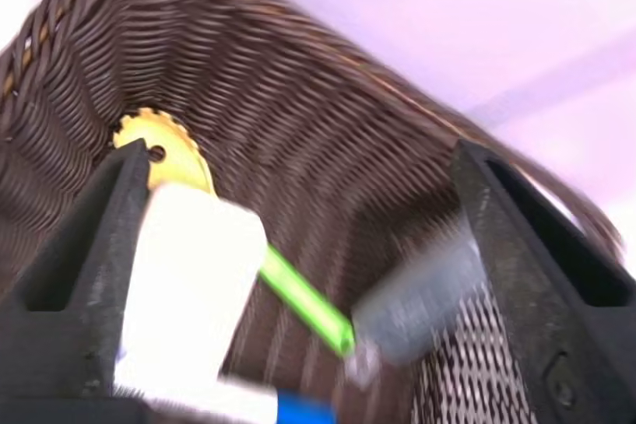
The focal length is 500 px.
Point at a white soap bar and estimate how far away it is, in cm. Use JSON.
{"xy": [202, 237], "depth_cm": 24.6}
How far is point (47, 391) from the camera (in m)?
0.065
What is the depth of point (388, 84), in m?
0.232
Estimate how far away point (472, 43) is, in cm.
23.7
